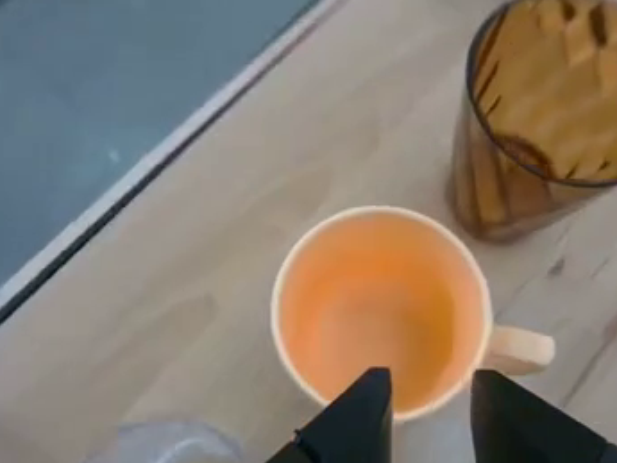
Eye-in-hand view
Suppose the smooth orange mug located at (381,297) is pushed on its right side, camera view. Does it slide toward the handle located at (521,349)?
No

If I stand where the camera is, which way do I move my hand to go from the handle located at (521,349) to the smooth orange mug located at (381,297), right or left?
Left

